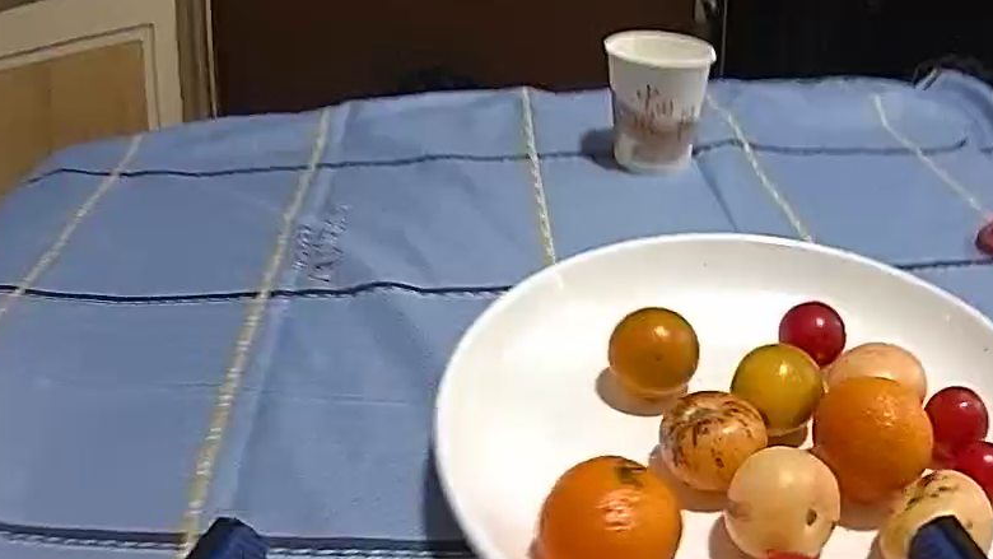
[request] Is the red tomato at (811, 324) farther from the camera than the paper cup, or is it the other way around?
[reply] the paper cup
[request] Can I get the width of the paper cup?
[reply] 0.059 m
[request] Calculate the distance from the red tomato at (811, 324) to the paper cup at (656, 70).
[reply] 0.219 m
